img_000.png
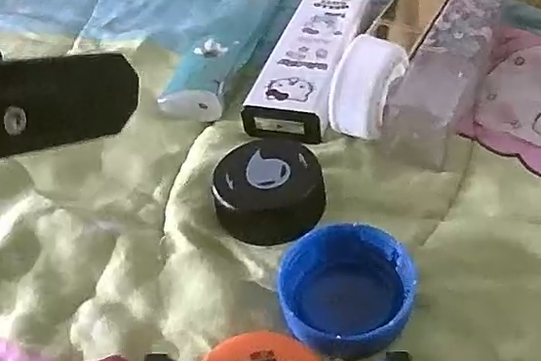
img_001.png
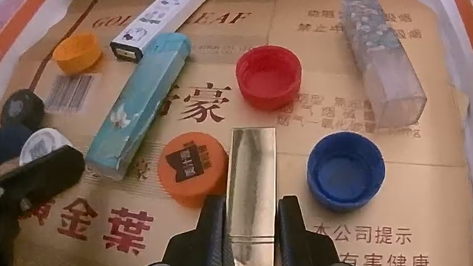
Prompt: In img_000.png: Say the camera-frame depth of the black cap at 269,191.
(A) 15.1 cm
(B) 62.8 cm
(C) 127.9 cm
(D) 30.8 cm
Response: A

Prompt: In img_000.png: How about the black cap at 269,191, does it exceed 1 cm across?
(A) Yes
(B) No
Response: A

